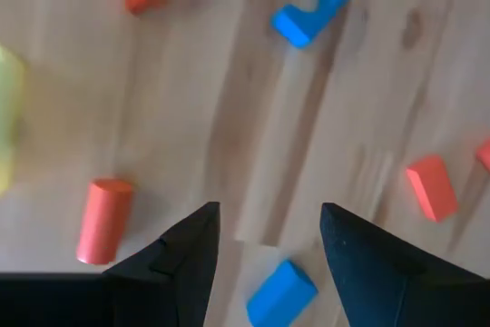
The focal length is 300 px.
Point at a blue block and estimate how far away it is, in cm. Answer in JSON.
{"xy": [280, 291], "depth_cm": 25.4}
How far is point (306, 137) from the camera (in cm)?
25.9
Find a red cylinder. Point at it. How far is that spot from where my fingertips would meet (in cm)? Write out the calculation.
Where the fingertips would meet: pixel (276, 217), depth ≈ 11.0 cm
Red cylinder: pixel (104, 221), depth ≈ 21.3 cm
Forward = object depth - fingertip depth = 21.3 - 11.0 = 10.3 cm
Right of the fingertips ≈ -11.5 cm
Down from the fingertips ≈ 2.1 cm
Total distance = sqrt(forward^2 + right^2 + down^2) = sqrt(10.3^2 + (-11.5)^2 + 2.1^2) = 15.6 cm
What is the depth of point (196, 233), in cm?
7.8
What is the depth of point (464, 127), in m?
0.29
